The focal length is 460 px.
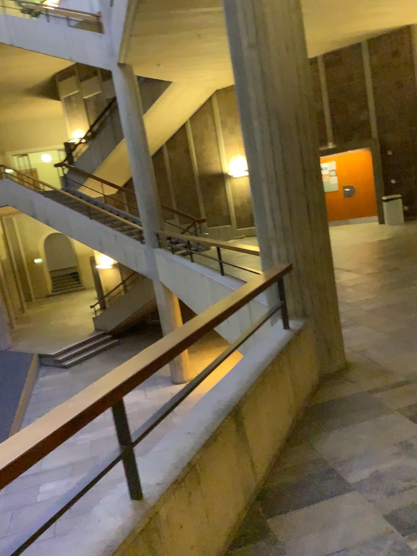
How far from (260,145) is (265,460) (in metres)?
2.03

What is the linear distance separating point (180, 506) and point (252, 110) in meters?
2.51

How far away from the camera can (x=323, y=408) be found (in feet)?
9.76

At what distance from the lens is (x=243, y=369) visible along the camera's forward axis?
259 centimetres

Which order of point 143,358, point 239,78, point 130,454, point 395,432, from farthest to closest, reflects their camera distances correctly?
point 239,78
point 395,432
point 143,358
point 130,454

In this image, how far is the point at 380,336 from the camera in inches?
161

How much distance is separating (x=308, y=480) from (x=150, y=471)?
3.15 feet

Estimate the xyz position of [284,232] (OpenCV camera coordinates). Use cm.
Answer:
(55, -28, 328)

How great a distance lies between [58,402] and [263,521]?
113cm

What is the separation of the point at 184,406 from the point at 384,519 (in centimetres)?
99

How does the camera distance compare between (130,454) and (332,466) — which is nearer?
(130,454)

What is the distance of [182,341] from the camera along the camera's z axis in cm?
193

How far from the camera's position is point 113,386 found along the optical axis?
59.2 inches

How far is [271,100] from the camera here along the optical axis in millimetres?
3123

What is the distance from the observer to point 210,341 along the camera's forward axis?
2.32m

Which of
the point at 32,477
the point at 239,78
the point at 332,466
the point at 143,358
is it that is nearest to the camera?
the point at 32,477

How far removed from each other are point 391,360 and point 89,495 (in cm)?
270

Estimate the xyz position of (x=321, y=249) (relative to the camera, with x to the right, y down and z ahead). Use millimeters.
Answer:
(823, -160, 3336)

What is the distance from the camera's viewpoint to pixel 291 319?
332cm

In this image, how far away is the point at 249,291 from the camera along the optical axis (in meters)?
2.55

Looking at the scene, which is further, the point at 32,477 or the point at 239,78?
the point at 239,78

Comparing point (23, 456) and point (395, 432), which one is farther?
point (395, 432)

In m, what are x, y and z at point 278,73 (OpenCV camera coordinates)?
(0.47, -1.32, 3.08)
